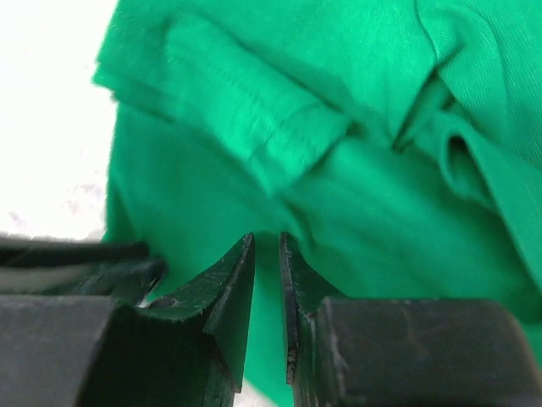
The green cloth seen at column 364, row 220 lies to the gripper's right.
